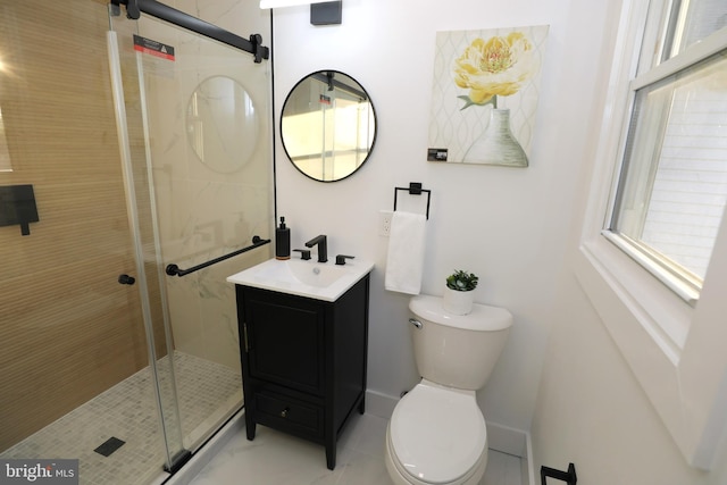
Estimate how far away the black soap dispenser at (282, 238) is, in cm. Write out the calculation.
Edge pixels: (282, 216), (283, 259)
Real size ≈ 23.1 cm
Apparent size = √((283 − 282)² + (259 − 216)²) = 43 px
Focal length ≈ 350 px
Depth = focal length × real size ÷ apparent size = 350 × 23.1 ÷ 43 = 188.0 cm
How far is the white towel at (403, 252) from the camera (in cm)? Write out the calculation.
Edge pixels: (410, 212), (401, 293)
Real size ≈ 38.1 cm
Apparent size = √((410 − 401)² + (293 − 212)²) = 81 px
Depth = focal length × real size ÷ apparent size = 350 × 38.1 ÷ 81 = 164.6 cm
